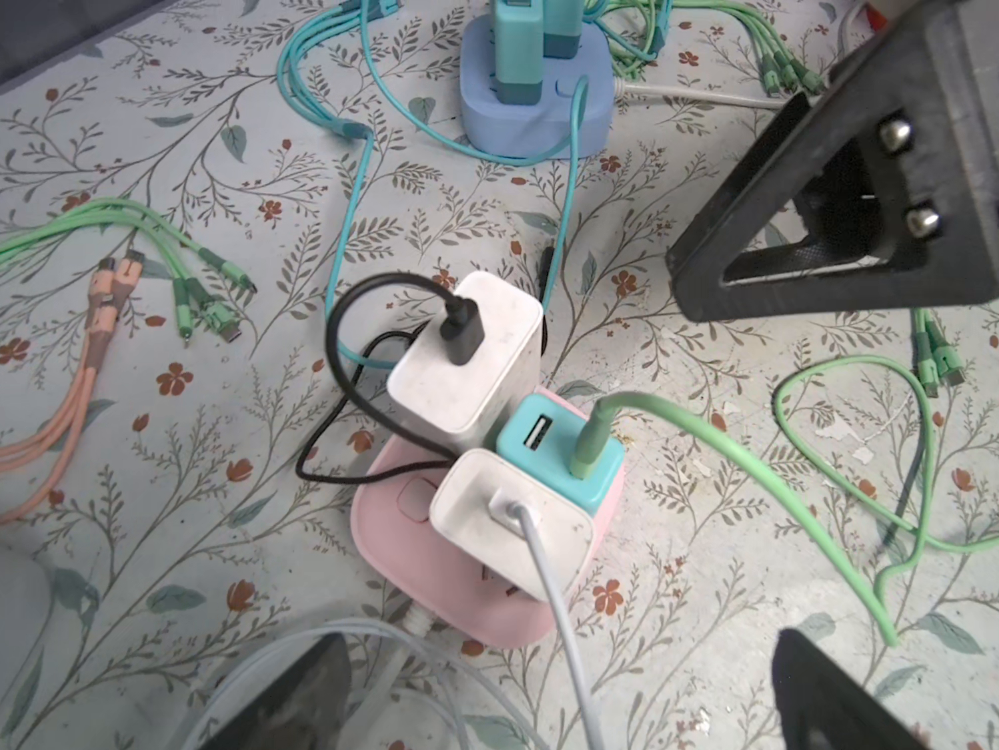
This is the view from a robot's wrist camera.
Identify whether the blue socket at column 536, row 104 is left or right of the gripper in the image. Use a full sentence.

The side of the gripper that the blue socket at column 536, row 104 is on is the left.

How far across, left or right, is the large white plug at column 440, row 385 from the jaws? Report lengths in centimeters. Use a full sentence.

Relative to the jaws, the side-to-side position of the large white plug at column 440, row 385 is 3.6 cm to the left.

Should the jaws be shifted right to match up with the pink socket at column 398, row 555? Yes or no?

no

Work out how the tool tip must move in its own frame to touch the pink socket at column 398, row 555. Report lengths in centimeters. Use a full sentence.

Move 7.0 cm to the left, 6.1 cm down and 9.0 cm forward.

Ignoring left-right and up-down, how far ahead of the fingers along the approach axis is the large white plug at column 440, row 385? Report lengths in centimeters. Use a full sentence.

The forward distance from the fingertips along the gripper's axis to the large white plug at column 440, row 385 is 6.9 cm.

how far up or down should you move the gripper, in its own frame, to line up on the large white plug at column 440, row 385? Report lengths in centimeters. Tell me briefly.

The gripper should go 2.7 cm up.

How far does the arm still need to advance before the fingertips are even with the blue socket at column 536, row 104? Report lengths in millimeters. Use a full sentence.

In the gripper's forward direction, the gap from the tips to the blue socket at column 536, row 104 measures 260 mm.

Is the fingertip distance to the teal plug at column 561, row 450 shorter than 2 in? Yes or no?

no

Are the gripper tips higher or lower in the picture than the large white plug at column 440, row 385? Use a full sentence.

The gripper tips are lower in the picture.

